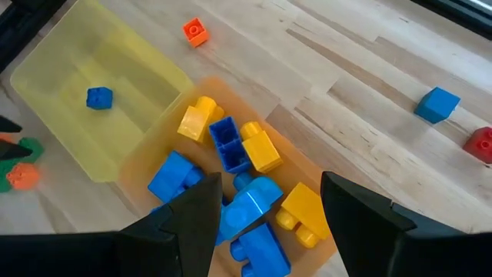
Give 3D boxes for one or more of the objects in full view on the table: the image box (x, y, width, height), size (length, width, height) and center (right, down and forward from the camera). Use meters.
- red toy block: [183, 18, 26, 30]; [0.036, 0.033, 0.022]; [-0.080, -0.170, 0.407] m

